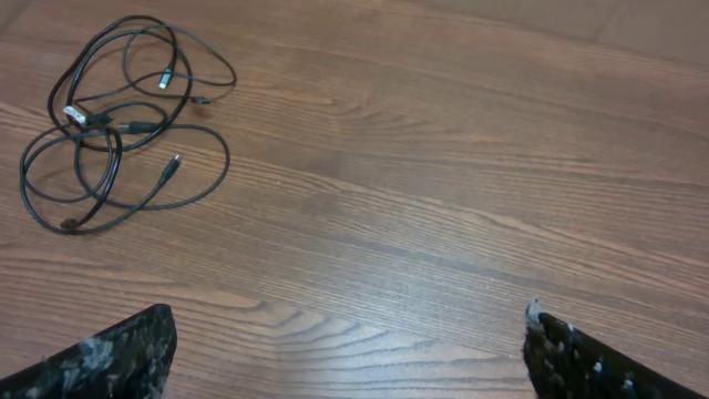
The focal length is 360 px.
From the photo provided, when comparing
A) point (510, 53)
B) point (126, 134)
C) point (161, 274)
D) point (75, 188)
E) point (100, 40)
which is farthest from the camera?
point (510, 53)

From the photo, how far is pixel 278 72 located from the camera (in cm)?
51.2

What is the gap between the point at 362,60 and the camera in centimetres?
54.0

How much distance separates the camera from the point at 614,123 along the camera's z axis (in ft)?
1.76

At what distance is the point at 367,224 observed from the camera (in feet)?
1.39

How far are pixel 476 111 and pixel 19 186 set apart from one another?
575 mm

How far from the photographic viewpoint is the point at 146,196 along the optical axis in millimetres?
405

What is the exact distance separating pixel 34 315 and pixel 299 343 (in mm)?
257

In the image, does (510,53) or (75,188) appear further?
(510,53)

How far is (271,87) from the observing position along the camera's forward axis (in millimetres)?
499

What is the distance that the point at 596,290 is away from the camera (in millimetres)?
415

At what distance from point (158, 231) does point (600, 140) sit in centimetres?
59.8

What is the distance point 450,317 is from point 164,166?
1.222 feet

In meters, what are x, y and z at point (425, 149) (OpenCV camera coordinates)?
(0.093, -0.068, 0.478)

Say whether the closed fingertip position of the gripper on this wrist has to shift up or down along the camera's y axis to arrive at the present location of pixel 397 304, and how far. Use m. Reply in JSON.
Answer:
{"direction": "down", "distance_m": 0.078}

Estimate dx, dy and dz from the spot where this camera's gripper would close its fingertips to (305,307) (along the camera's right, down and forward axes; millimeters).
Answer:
(-52, 78, 280)

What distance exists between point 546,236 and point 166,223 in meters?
0.45

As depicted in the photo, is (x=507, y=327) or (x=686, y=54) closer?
(x=507, y=327)

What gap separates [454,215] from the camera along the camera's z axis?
1.443 ft

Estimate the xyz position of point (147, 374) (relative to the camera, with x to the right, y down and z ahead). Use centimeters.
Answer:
(-4.9, 4.1, 8.4)

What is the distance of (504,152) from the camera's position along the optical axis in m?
0.49

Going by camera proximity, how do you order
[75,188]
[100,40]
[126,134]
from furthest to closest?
[100,40]
[126,134]
[75,188]

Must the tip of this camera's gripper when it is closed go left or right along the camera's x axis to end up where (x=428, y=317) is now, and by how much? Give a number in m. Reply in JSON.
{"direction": "right", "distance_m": 0.078}

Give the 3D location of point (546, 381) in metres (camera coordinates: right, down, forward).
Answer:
(0.046, 0.044, 0.086)

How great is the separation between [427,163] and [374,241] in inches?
5.12

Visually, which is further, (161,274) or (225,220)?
(225,220)

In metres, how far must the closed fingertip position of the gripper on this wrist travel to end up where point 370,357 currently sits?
0.29
